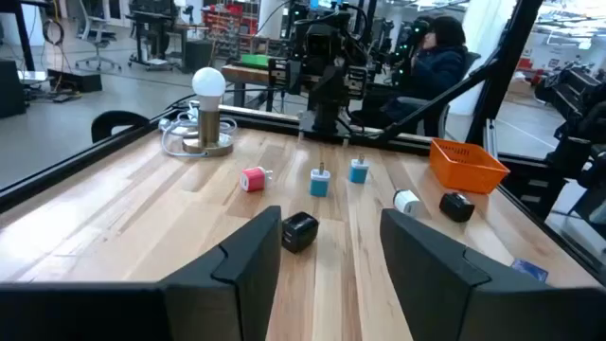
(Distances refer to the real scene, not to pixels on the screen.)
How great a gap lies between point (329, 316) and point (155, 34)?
4.742 meters

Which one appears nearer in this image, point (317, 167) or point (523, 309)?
point (523, 309)

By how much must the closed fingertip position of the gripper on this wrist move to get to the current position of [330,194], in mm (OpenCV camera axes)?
(34, 17, 417)

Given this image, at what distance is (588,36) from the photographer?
2.739 meters

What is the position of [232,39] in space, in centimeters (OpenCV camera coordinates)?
(-91.8, -168.7, 384.4)

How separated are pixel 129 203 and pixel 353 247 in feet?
1.034

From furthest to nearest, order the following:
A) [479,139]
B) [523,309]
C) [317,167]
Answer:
[479,139]
[317,167]
[523,309]

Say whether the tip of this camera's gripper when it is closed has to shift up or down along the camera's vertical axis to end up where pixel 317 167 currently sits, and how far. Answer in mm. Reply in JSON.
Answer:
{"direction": "up", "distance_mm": 32}

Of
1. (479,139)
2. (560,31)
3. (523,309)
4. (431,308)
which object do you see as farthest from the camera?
(560,31)

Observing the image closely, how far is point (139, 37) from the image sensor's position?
411.2cm

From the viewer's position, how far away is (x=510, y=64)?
2.408 feet

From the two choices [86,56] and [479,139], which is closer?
[479,139]

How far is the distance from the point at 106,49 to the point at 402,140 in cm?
485.4

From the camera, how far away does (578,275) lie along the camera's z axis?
1.370 ft

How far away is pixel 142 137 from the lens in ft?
2.088

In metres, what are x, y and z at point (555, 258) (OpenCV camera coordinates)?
(0.368, 0.125, 0.447)

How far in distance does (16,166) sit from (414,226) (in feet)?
8.499

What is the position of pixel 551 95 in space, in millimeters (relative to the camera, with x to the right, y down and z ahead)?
(667, -212, 822)

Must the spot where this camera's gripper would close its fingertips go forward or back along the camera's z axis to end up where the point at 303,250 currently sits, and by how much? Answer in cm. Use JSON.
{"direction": "forward", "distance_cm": 27.7}

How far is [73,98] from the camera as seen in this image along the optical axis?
10.507ft

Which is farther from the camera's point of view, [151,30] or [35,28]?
[151,30]

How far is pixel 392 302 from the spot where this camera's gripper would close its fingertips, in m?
0.265

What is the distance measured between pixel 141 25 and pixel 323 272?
478.0 centimetres

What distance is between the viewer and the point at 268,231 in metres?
0.084

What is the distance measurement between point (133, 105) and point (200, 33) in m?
1.412

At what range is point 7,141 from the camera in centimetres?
217.4

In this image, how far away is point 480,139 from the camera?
821 mm
